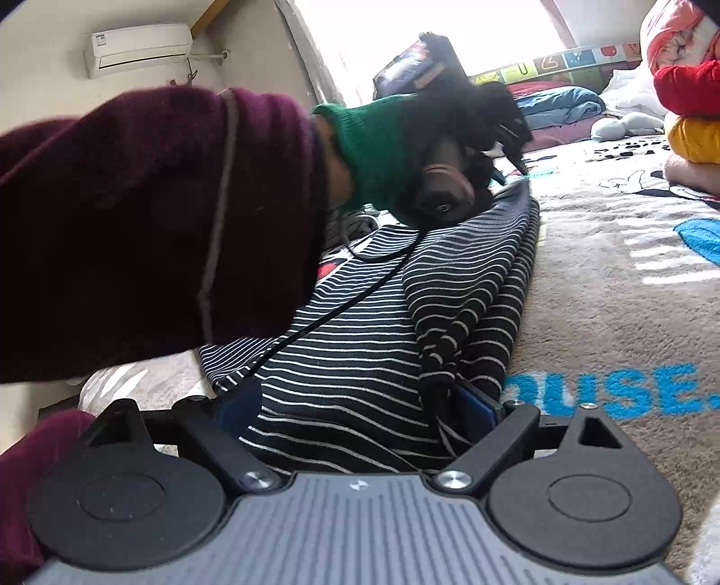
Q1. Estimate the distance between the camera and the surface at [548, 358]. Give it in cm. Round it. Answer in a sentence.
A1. The camera is 15 centimetres from the surface at [548, 358].

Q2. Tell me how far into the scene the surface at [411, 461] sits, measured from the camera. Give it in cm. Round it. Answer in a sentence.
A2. It's about 13 centimetres away.

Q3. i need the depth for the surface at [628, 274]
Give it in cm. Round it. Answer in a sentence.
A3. It's about 18 centimetres away.

